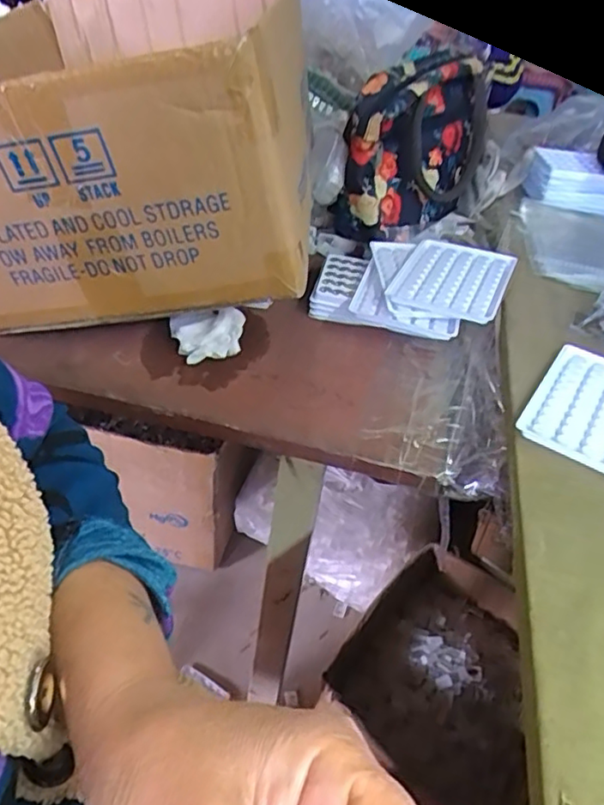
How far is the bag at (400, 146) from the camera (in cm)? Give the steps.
Endpoints: (416, 58), (416, 227)
Actual size ≈ 18.2 cm
Size in the image = 227 − 58 = 169 px
Focal length ≈ 610 px
Depth = focal length × actual size ÷ size in the image = 610 × 18.2 ÷ 169 = 65.7 cm
